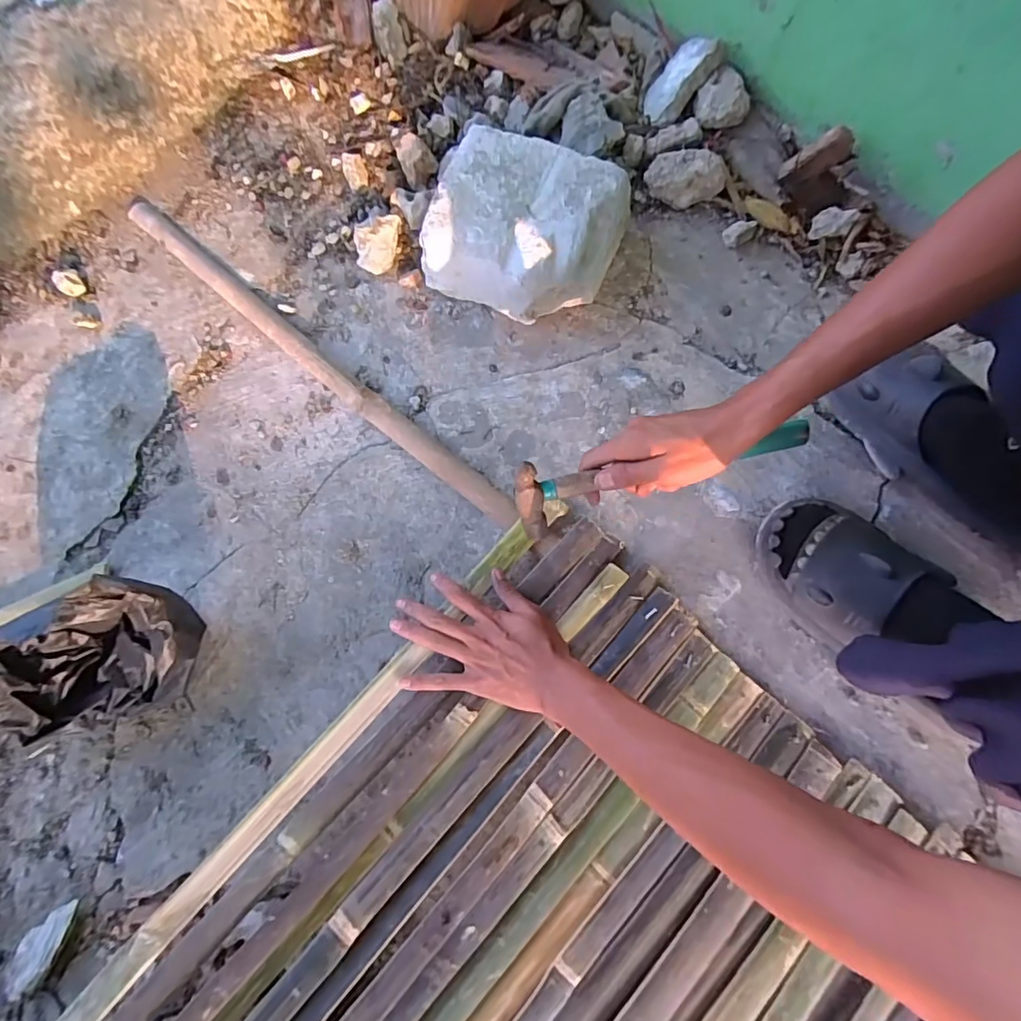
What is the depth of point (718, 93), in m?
0.67
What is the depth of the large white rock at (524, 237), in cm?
66.8
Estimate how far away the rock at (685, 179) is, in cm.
70.5
